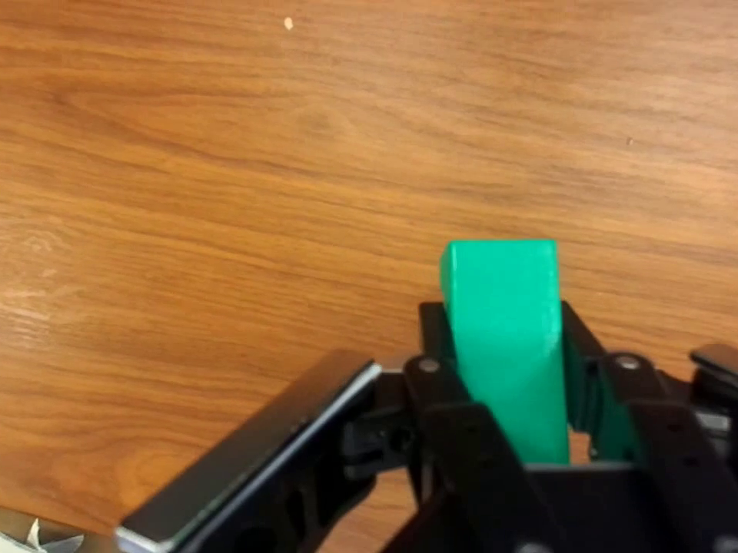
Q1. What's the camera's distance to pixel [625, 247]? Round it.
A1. 10 inches.

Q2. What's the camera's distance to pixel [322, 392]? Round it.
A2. 5 inches.

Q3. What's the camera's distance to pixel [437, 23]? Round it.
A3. 10 inches.

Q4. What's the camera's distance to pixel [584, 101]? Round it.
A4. 10 inches.

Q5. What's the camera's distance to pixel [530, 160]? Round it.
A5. 10 inches.

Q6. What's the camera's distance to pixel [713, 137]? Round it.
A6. 10 inches.

